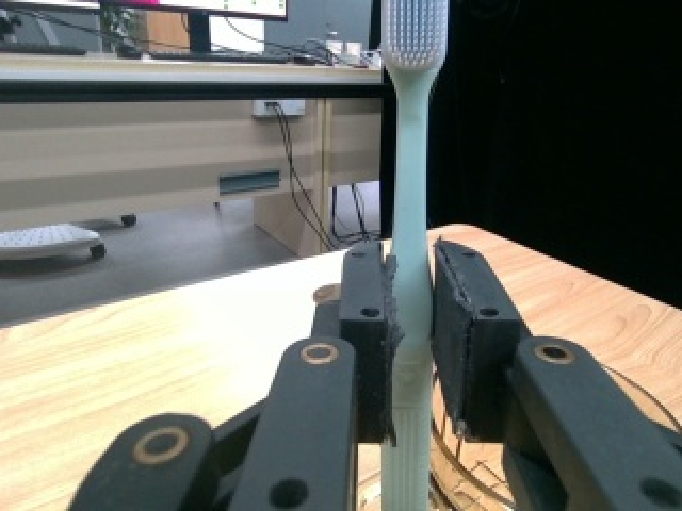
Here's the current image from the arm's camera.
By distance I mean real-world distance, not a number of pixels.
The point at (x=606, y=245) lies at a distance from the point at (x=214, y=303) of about 103 cm.
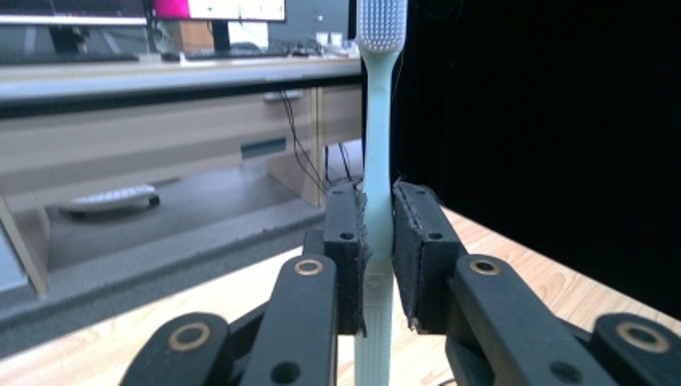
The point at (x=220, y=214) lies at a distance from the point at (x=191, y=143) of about 51 cm.
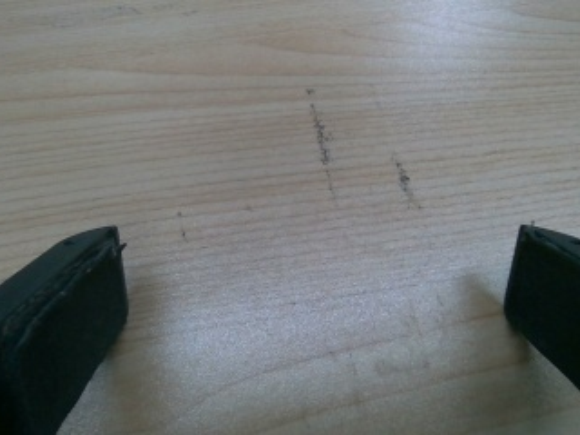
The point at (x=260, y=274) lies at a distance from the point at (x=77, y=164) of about 7 cm.
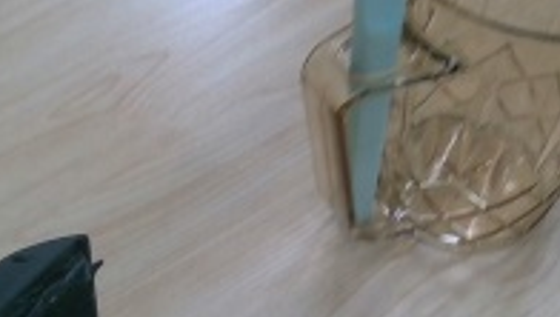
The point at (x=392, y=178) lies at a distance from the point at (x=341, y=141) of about 4 cm.
